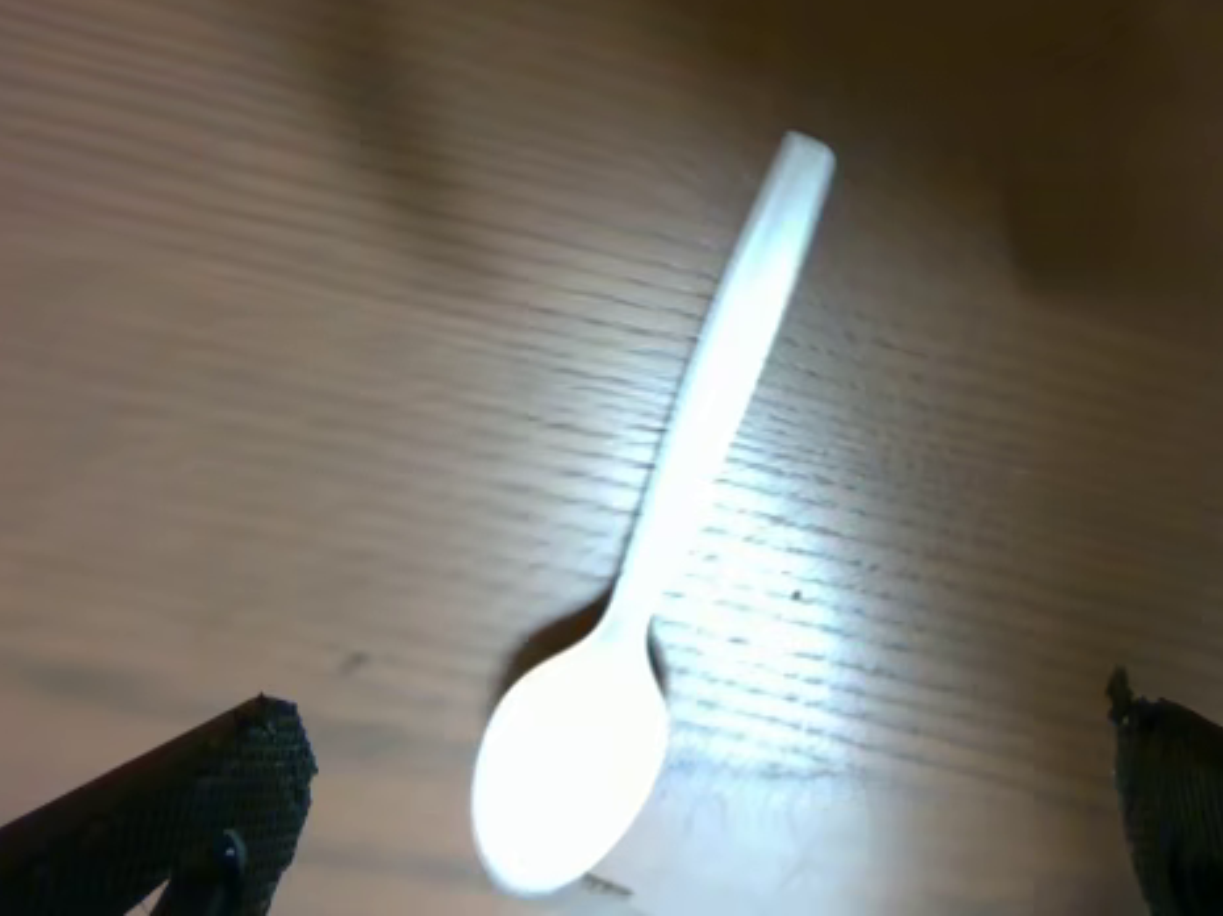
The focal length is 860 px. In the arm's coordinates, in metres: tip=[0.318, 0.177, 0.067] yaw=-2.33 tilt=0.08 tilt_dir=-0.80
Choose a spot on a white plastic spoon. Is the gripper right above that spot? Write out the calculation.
White plastic spoon: pixel (577, 730)
Spot straight below the gripper: (700, 465)
Gap right in the image ~ -0.027 m
Gap up in the image ~ -0.063 m
Image right, in the arm's axes = (cos(yaw), sin(yaw)) = (cos(-2.33), sin(-2.33)) = (-0.688, -0.725)
Image up, in the arm's axes = (-sin(yaw), cos(yaw)) = (0.725, -0.688)
Move = gap right * image right + gap up * image up = -0.027 * (-0.688, -0.725) + (-0.063) * (0.725, -0.688) = (-0.027, 0.063) m
Goal = tip + move = (0.318, 0.177) + (-0.027, 0.063) = (0.291, 0.240) m
Distance to move = sqrt((-0.027)**2 + 0.063**2) = 0.069 m
Lined up (within 0.02 m)? 0.069 >= 0.02, so no
